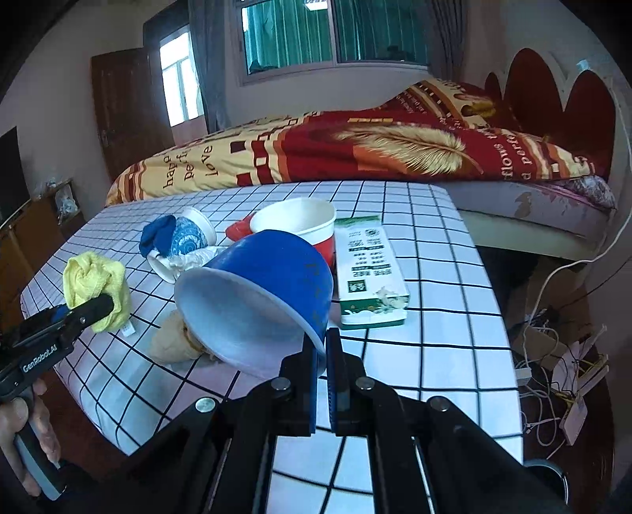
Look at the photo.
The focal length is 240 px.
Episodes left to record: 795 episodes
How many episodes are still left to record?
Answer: There are 795 episodes left to record.
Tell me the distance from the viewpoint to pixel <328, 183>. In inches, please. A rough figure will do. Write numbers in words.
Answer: nineteen inches
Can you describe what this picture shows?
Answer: A black gripper reaches over a table with a white grid-patterned cover holding cups, cloths and a green-and-white carton, with a bed and a window behind it.
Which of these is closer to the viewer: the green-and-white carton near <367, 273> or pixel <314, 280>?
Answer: pixel <314, 280>
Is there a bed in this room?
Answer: Yes, there is.
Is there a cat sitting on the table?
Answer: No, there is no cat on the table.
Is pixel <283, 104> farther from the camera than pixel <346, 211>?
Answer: yes
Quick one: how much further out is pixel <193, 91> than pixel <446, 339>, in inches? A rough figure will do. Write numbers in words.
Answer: ninety-one inches
